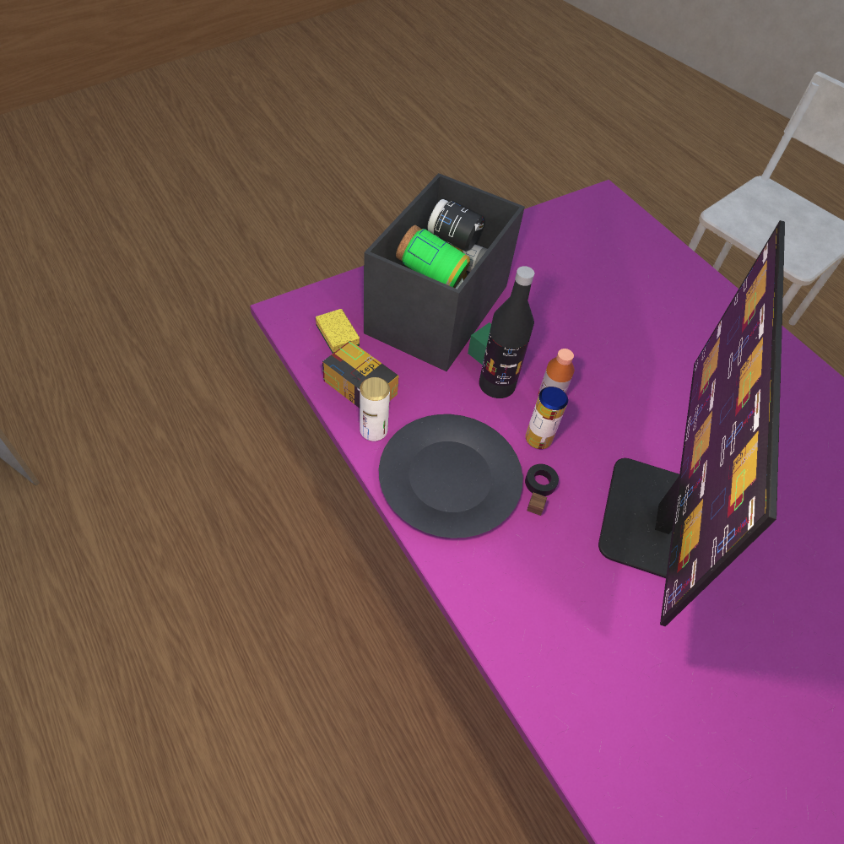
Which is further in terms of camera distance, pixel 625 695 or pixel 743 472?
pixel 625 695

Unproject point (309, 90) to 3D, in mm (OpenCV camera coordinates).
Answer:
(-581, -1709, 3561)

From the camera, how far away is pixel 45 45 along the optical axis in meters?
3.187

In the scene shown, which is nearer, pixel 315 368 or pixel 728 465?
pixel 728 465

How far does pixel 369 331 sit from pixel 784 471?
87.0 cm

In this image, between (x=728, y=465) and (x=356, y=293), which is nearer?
(x=728, y=465)

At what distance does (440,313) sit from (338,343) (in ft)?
0.773

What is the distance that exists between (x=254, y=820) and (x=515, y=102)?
342.0 cm

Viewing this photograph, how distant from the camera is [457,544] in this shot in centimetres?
119.6

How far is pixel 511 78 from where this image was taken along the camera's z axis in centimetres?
378.2

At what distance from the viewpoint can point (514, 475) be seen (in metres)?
1.271

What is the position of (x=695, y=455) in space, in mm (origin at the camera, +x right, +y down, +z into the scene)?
(428, 52, 1082)

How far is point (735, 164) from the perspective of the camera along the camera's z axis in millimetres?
3446

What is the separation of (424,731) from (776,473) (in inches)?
52.64

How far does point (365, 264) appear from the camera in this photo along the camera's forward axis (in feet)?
4.305

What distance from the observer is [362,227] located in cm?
295.7

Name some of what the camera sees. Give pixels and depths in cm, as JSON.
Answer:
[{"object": "can", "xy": [374, 408], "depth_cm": 122.2}]

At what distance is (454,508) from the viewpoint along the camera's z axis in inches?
48.52
